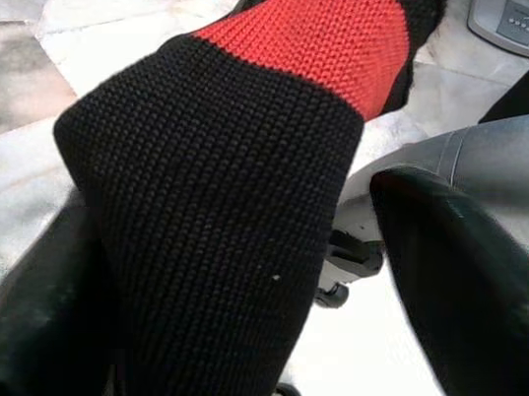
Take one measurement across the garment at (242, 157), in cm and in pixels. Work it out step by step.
True size ~ 4.3 cm
Opposite edges: (93, 90), (336, 199)
Size in the image = sqrt((336 - 93)**2 + (199 - 90)**2) = 266 px
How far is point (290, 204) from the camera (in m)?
0.060
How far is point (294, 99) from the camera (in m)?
0.062
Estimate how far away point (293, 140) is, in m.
0.060
